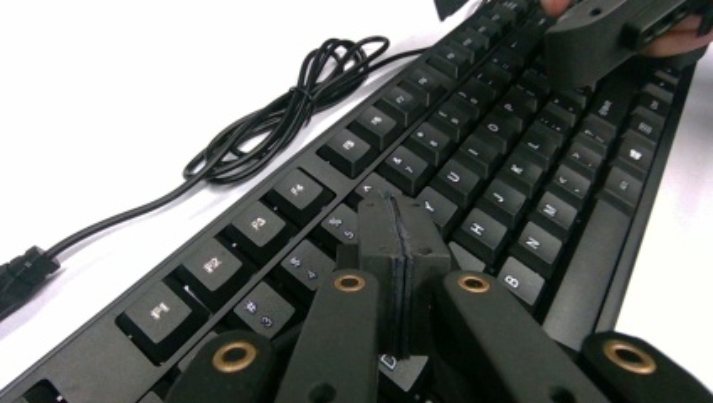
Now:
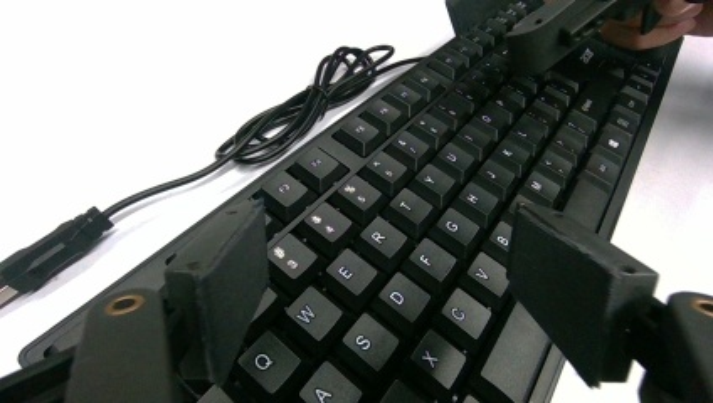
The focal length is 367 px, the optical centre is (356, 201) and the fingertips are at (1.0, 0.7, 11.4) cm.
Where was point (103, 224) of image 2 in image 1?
[45, 267]
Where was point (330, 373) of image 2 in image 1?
out of view
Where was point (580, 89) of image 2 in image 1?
[598, 88]
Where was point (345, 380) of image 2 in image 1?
out of view
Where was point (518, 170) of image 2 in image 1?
[529, 191]
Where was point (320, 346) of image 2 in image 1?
out of view
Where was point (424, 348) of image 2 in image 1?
out of view
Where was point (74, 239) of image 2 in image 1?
[9, 288]
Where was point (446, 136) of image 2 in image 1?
[447, 151]
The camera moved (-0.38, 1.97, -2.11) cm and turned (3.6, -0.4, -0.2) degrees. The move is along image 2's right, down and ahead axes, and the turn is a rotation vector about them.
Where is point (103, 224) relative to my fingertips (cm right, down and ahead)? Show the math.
Same point in image 1: (45, 267)
Lens distortion: small
Corrected for the turn = (45, 267) rotated by (-3.6, 0.4, 0.2) degrees = (45, 290)
Parallax in y = 290 - 224 = 66 px
Pixels from centre = 290 - 201 = 89 px
Depth = (focal length * move down - pixels from centre * move ahead) / parallax = (367 * 1.97 - 89 * (-2.11)) / 66 = (722.99 - (-187.79)) / 66 = 910.78 / 66 = 13.8 cm
Right of the camera = (x - centre x) * depth / focal length = (103 - 356) * 13.8 / 367 = -9.5 cm
Down from the camera = (y - centre y) * depth / focal length = (224 - 201) * 13.8 / 367 = 0.9 cm
Offset = (right, down, depth) - fingertips = (-9.5, 0.9, 13.8) - (1.0, 0.7, 11.4) = (-10.5, 0.2, 2.4) cm
Between the fingers? no
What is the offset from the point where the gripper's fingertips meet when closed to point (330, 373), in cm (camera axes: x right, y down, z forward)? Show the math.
Same point in image 1: out of view, so can't triangulate
Depth: about 10.5 cm
Right of the camera = (x - centre x) * depth / focal length = (330 - 356) * 10.5 / 367 = -0.7 cm
Down from the camera = (y - centre y) * depth / focal length = (373 - 201) * 10.5 / 367 = 4.9 cm
Offset = (right, down, depth) - fingertips = (-0.7, 4.9, 10.5) - (1.0, 0.7, 11.4) = (-1.7, 4.2, -0.9) cm
Between the fingers? no
